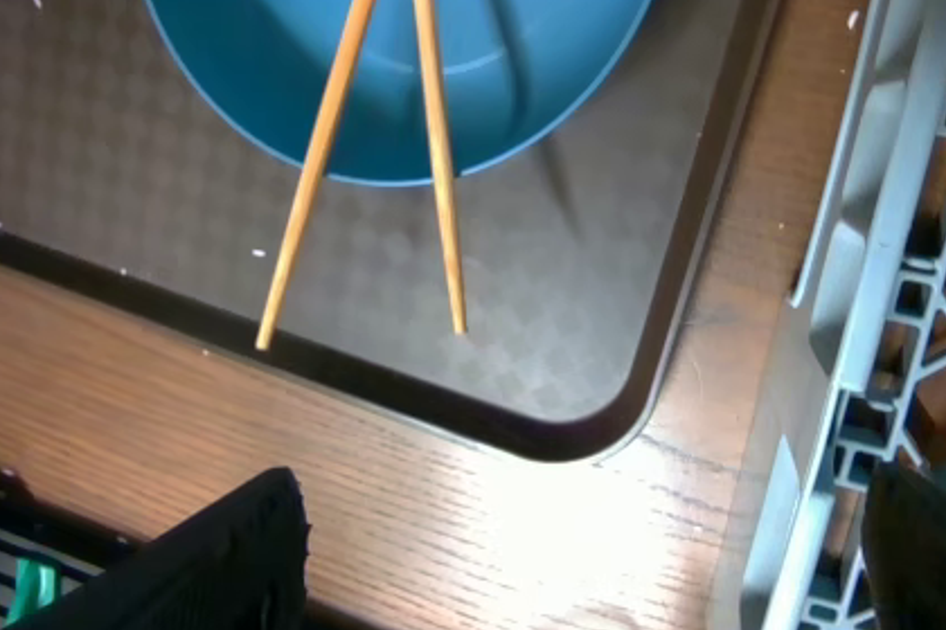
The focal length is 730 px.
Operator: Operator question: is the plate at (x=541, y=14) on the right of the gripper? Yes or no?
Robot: no
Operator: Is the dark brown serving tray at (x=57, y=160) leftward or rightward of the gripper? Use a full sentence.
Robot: For alignment with the dark brown serving tray at (x=57, y=160), the direction of travel is left.
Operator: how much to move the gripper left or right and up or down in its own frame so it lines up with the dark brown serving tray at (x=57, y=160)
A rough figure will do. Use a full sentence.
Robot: The in-plane displacement from the gripper axis to the dark brown serving tray at (x=57, y=160) amounts to 25 cm to the left and 3 cm down.
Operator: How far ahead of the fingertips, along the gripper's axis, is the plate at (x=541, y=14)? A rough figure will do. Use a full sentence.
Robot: Only counting the approach direction, the plate at (x=541, y=14) is forward of the fingertip plane by 22 cm.
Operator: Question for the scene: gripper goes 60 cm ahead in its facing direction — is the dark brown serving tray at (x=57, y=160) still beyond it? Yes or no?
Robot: no
